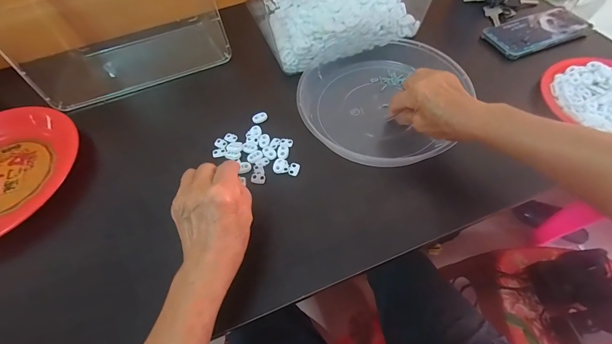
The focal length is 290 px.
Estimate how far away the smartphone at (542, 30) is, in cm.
48.5
